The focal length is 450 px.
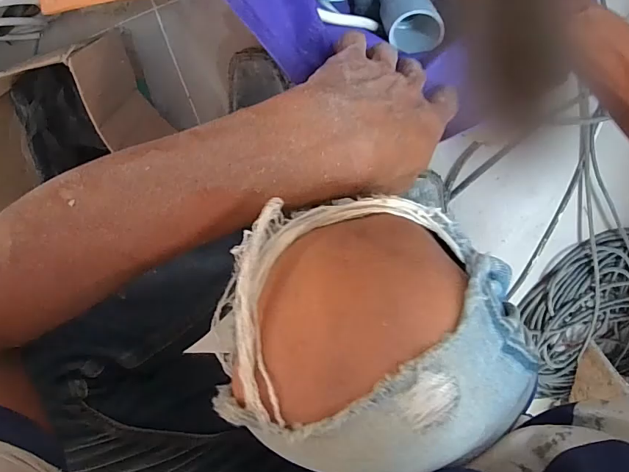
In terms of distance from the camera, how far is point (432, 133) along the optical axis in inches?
10.16

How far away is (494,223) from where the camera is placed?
63.1 cm

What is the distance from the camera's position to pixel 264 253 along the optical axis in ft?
0.630

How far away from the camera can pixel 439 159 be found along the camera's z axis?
55.9 cm

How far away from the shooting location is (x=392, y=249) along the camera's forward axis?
155 mm

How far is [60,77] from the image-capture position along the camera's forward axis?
17.55 inches

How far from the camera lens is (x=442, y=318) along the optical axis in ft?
0.465

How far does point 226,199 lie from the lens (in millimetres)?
194

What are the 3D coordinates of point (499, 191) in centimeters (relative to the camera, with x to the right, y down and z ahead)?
(25.9, -5.8, 59.5)

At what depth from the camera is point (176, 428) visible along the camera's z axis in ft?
0.979

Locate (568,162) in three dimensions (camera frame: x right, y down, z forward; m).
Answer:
(0.353, -0.094, 0.556)

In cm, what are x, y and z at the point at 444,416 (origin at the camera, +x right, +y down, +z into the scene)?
(4.2, 6.2, 14.0)
